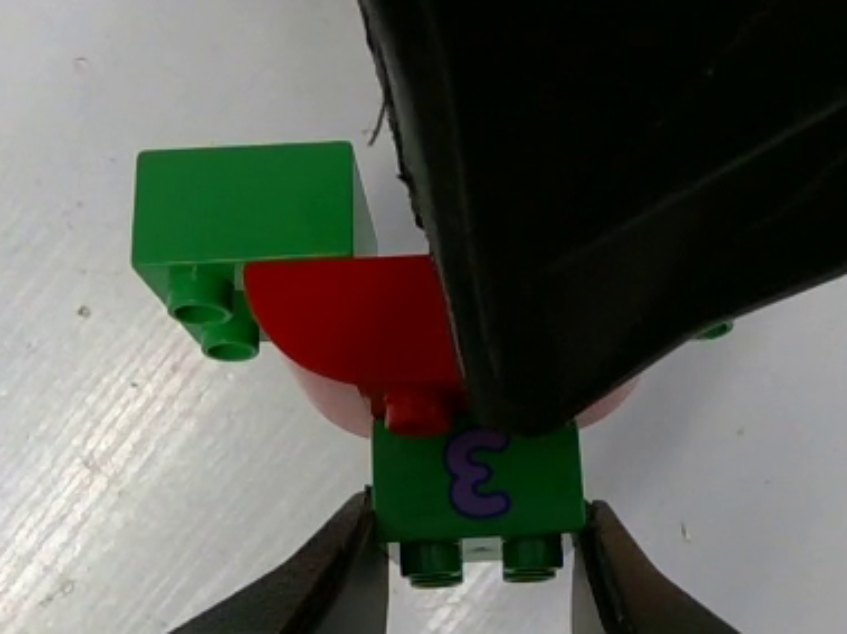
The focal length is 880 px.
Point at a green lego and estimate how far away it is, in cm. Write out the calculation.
Pixel: (472, 487)
Opposite edges: (373, 505), (581, 499)
Apparent span = √((581 - 373)² + (505 - 499)²) = 208 px
True span ≈ 3.1 cm
Distance = focal length · true span / apparent span = 880 · 3.1 / 208 = 13.1 cm
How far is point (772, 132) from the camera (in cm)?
7.2
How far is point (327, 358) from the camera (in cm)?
12.0
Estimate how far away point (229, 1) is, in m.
0.229
